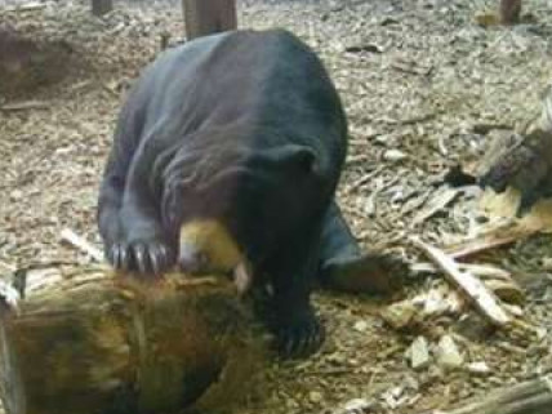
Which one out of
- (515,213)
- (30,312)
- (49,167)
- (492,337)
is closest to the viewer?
(30,312)

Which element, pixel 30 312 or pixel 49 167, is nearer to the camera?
pixel 30 312

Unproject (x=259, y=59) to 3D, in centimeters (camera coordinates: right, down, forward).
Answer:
(-5, -44, 322)

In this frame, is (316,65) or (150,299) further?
(316,65)

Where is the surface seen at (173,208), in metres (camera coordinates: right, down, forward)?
(-0.28, 0.00, 2.96)

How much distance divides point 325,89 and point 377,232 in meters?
0.68

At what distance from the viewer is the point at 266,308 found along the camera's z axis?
3.04 meters

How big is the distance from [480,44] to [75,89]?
223 centimetres

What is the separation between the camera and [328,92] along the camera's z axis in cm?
331

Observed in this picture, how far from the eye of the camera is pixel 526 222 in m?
3.66

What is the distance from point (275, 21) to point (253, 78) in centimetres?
378

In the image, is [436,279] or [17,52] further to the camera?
[17,52]

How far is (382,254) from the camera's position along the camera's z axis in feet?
11.0

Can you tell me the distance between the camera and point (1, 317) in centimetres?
246

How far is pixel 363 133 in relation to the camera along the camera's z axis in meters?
4.72

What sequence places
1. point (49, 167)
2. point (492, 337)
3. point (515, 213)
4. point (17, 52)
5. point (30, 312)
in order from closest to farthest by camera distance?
point (30, 312), point (492, 337), point (515, 213), point (49, 167), point (17, 52)

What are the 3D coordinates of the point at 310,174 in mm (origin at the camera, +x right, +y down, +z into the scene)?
(89, -85, 2871)

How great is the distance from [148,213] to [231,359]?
0.61 metres

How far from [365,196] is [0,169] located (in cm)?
161

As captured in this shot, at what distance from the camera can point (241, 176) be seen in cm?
282

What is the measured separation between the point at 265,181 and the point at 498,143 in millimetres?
1603

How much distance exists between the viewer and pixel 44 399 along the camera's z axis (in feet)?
8.27

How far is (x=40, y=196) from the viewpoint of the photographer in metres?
4.29
